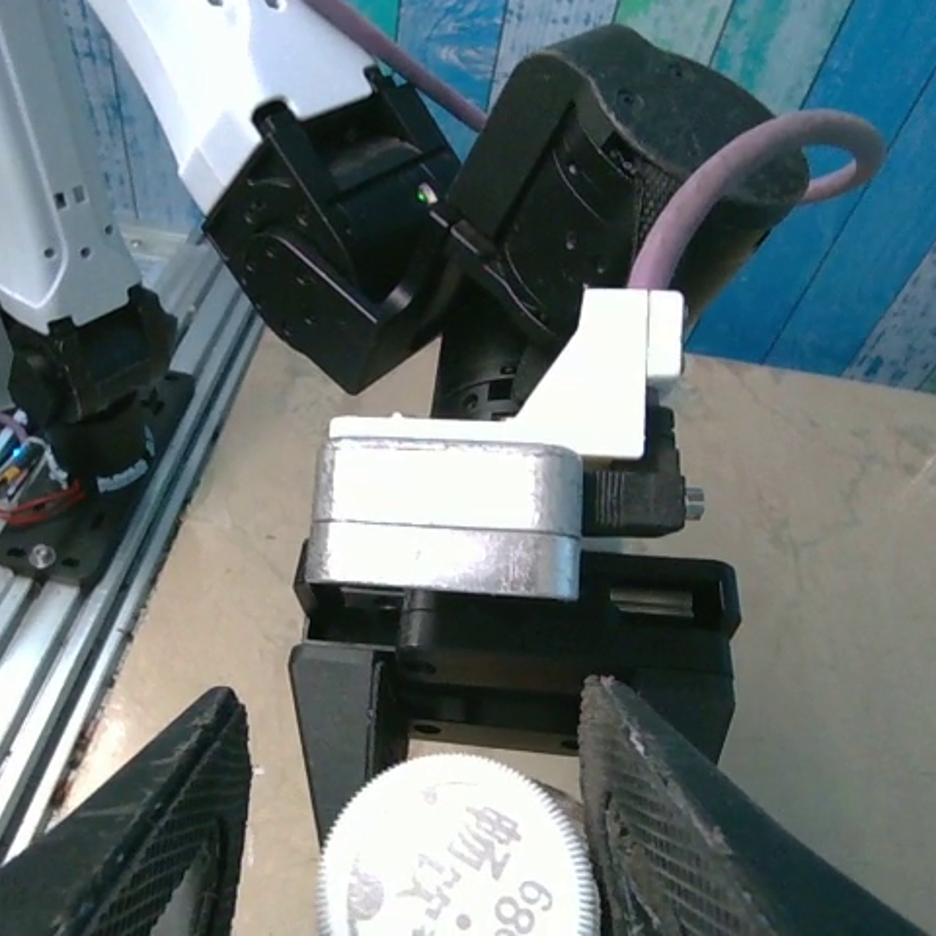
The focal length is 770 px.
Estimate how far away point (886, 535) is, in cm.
57.1
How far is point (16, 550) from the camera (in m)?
0.475
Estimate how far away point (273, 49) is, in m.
0.219
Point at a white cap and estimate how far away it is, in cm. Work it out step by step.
Location: (453, 847)
Endpoints: (326, 845), (582, 845)
Apparent size = 582 - 326 = 256 px
Actual size ≈ 2.6 cm
Distance from the camera = focal length * actual size / apparent size = 770 * 2.6 / 256 = 7.8 cm
